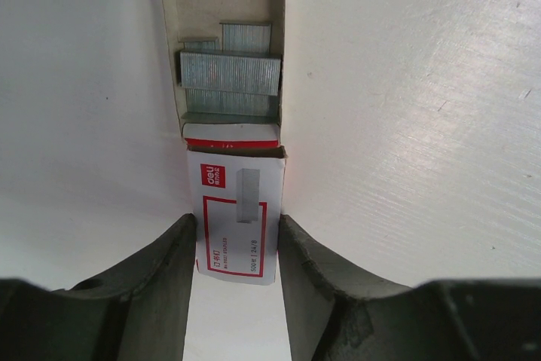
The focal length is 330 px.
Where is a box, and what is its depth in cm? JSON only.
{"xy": [236, 176], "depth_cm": 12.5}
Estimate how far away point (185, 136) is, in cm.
12.1
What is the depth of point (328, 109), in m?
0.122
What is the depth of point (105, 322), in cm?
4.9
